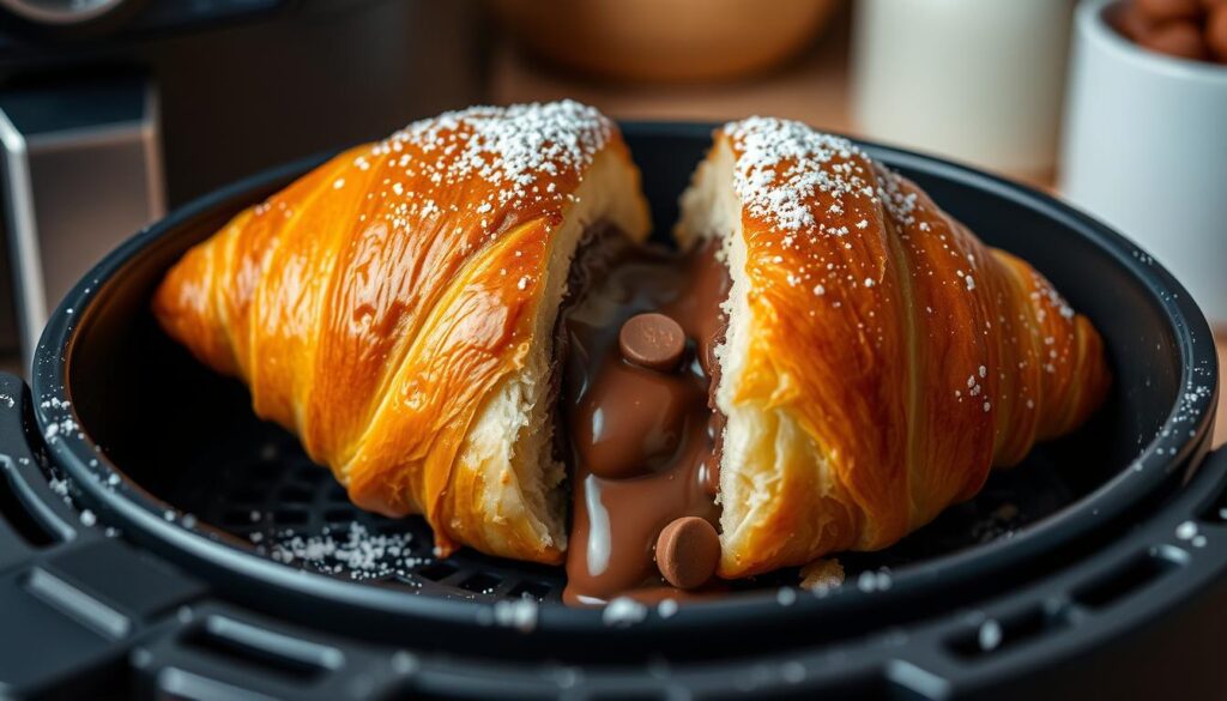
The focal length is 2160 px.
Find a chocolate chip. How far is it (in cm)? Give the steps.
Pixel: (687, 551)
Endpoints: (680, 588), (696, 515)
Span in the image = √((696 − 680)² + (588 − 515)²) = 75 px
Actual span ≈ 1.1 cm
Depth = focal length × actual span ÷ span in the image = 2160 × 1.1 ÷ 75 = 31.7 cm
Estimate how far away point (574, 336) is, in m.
0.343
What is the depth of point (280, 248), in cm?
35.2
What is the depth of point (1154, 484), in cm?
29.0
